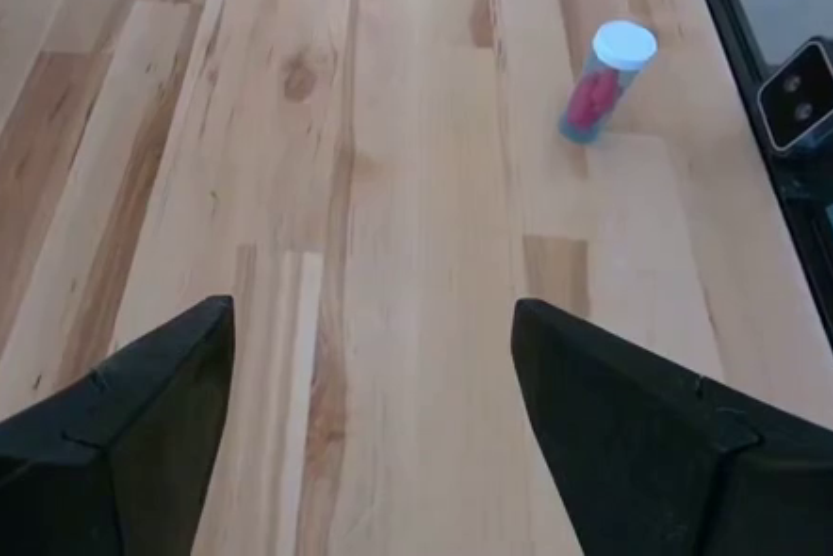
distance camera the white cap near x=624, y=44
(A) 27.8 cm
(B) 42.6 cm
A
The white cap near x=624, y=44: how wide?
(A) 2.5 cm
(B) 0.3 cm
(C) 0.6 cm
(D) 1.2 cm
A
